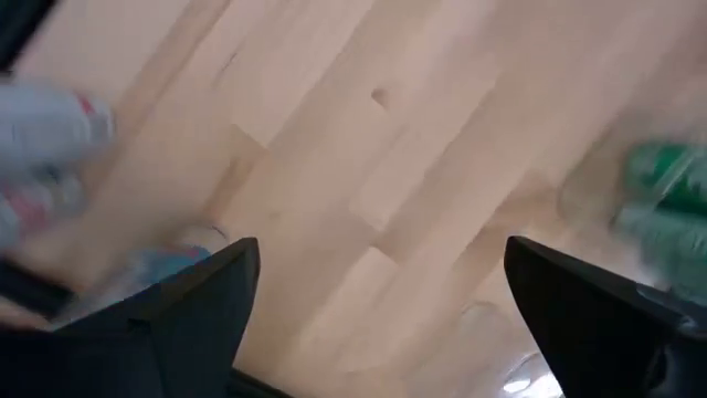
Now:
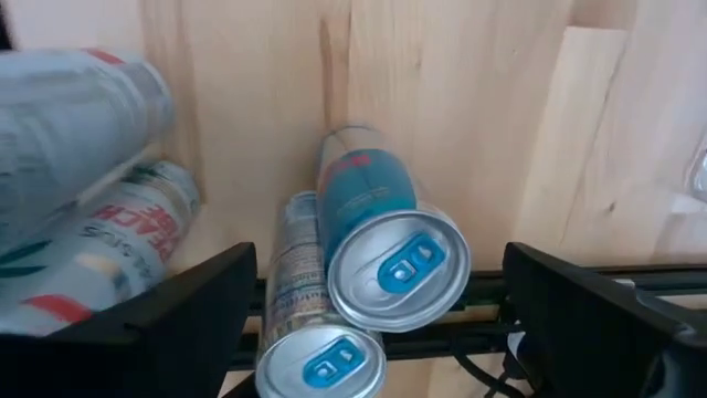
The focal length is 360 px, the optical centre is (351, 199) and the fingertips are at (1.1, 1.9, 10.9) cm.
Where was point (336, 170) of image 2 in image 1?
[178, 252]
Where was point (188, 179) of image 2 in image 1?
[79, 193]
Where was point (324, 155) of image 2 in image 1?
[182, 235]
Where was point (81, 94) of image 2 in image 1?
[51, 125]
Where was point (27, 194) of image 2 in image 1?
out of view
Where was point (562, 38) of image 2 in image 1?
[366, 250]
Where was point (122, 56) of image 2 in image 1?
[96, 107]
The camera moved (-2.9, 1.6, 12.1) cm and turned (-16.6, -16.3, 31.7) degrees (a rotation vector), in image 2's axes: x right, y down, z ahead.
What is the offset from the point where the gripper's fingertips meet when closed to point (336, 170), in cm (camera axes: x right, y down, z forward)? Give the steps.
In image 1: (178, 252)
Lens distortion: small
With the camera's turn undone = (178, 252) rotated by (16.6, 16.3, -31.7) degrees = (311, 200)
Disparity in y = 200 - 170 = 30 px
Pixels from centre = 200 - 199 = 1 px
Depth = (focal length * move down - pixels from centre * move ahead) / disparity = (360 * 1.6 - 1 * 12.1) / 30 = (576 - 12.1) / 30 = 563.9 / 30 = 18.8 cm
Right of the camera = (x - centre x) * depth / focal length = (336 - 351) * 18.8 / 360 = -0.8 cm
Down from the camera = (y - centre y) * depth / focal length = (170 - 199) * 18.8 / 360 = -1.5 cm
From the fingertips = (right, down, depth) - fingertips = (-0.8, -1.5, 18.8) - (1.1, 1.9, 10.9) = (-1.9, -3.4, 7.9) cm
Between the fingers? no
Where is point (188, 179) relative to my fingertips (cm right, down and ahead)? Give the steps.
In image 1: (79, 193)
Lens distortion: small, but the point shifts too little to triangulate reliably
Estimated depth ~ 23.8 cm
Right of the camera = (x - centre x) * depth / focal length = (188 - 351) * 23.8 / 360 = -10.8 cm
Down from the camera = (y - centre y) * depth / focal length = (179 - 199) * 23.8 / 360 = -1.3 cm
From the fingertips = (right, down, depth) - fingertips = (-10.8, -1.3, 23.8) - (1.1, 1.9, 10.9) = (-11.9, -3.2, 12.9) cm
Between the fingers? no
